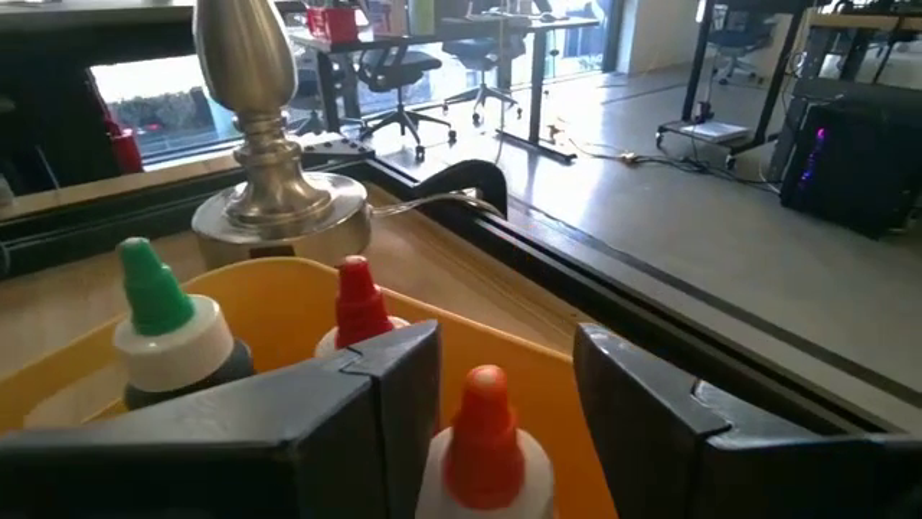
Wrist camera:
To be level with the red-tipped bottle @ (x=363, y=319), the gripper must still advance 9 millimetres.
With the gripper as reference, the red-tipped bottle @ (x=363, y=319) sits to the left.
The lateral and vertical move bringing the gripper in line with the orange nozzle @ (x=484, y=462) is 7 millimetres left and 10 millimetres down.
